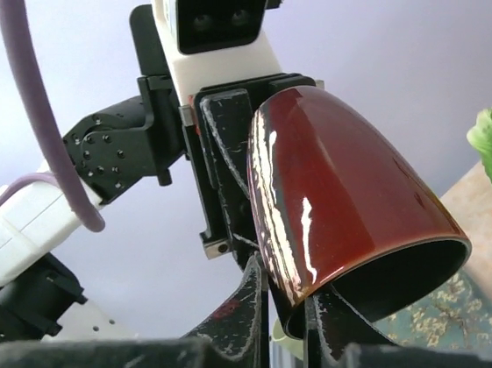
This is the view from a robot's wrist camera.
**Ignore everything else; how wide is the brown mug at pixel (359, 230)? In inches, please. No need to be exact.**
Maybe 2 inches.

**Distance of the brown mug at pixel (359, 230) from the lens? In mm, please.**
Approximately 107 millimeters.

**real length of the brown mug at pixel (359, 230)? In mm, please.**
Estimated 96 millimeters.

